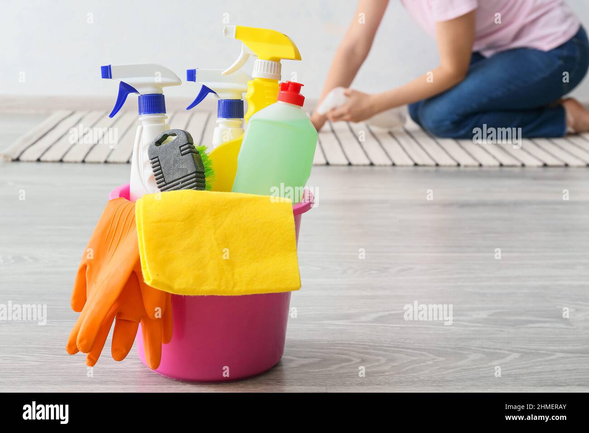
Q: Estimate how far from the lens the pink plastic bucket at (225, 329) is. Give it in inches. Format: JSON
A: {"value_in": 54.5}
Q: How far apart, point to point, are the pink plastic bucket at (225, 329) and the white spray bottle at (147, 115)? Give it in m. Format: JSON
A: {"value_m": 0.315}
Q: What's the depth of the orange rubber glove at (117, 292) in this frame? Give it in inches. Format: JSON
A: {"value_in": 51.9}
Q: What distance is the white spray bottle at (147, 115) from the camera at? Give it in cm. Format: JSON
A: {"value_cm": 139.1}
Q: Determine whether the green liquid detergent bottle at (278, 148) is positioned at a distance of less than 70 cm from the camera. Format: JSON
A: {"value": false}
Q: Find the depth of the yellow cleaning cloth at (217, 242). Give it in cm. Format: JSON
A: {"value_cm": 131.9}
